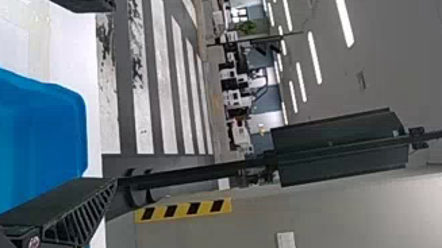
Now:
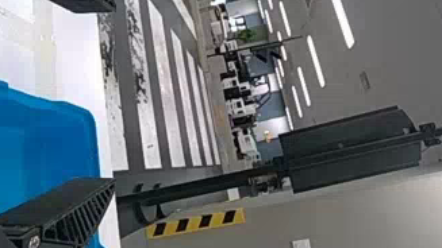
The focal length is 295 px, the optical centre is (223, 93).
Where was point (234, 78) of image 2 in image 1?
[232, 70]
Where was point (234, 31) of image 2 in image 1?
[236, 22]
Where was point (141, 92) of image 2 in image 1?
[137, 77]
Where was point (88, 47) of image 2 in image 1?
[84, 31]
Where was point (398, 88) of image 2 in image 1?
[393, 90]
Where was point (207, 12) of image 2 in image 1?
[209, 1]
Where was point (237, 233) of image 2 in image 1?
[223, 222]
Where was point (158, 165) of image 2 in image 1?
[151, 150]
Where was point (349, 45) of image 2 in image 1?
[349, 44]
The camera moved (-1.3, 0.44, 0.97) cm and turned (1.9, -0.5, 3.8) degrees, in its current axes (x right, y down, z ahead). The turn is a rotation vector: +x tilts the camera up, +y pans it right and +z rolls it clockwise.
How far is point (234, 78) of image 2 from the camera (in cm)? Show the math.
In image 1: (232, 70)
Lens distortion: small
Without the rotation = (232, 70) rotated by (-1.9, 0.5, -3.8) degrees = (233, 79)
Disparity in x = 233 - 234 = -1 px, too small to triangulate
Estimated depth ~ 850.8 cm
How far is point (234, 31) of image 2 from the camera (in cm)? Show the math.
In image 1: (236, 22)
Lens distortion: small
Without the rotation = (236, 22) rotated by (-1.9, 0.5, -3.8) degrees = (234, 31)
Disparity in x = 234 - 234 = 0 px, too small to triangulate
Estimated depth ~ 791.1 cm
